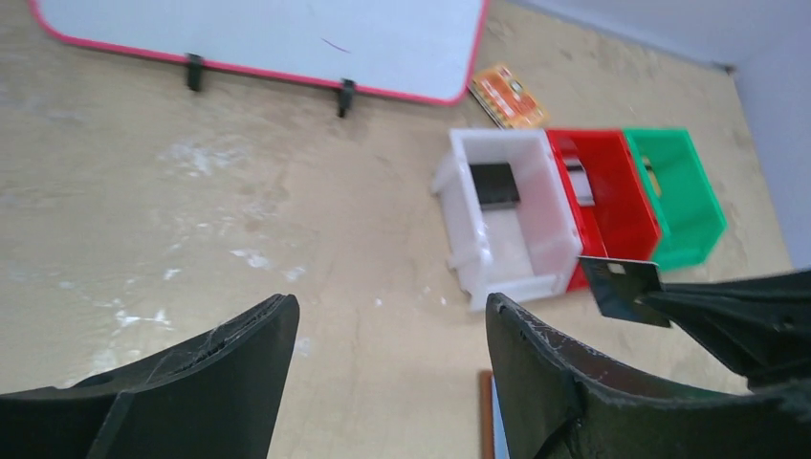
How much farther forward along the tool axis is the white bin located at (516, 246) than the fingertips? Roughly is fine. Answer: 24 cm
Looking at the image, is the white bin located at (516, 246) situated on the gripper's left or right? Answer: Right
